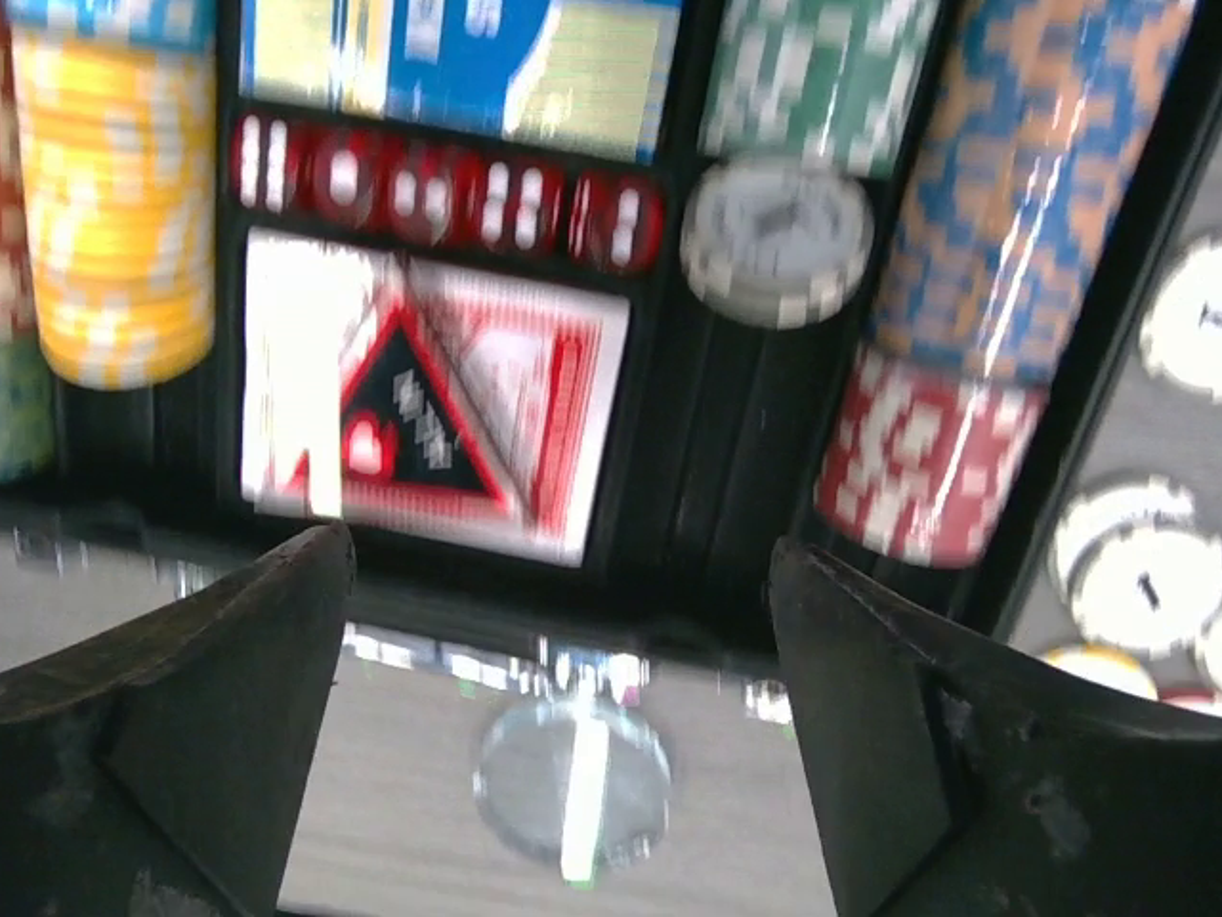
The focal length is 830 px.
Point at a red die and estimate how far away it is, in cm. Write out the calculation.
Position in the image: (615, 230)
Edges: (609, 272), (623, 176)
Span in pixels = √((623 - 609)² + (272 - 176)²) = 97 px
True span ≈ 2.1 cm
Distance = focal length · true span / span in pixels = 830 · 2.1 / 97 = 18.0 cm
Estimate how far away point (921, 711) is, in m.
0.086
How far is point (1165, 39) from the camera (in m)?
0.141
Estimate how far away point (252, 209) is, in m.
0.187
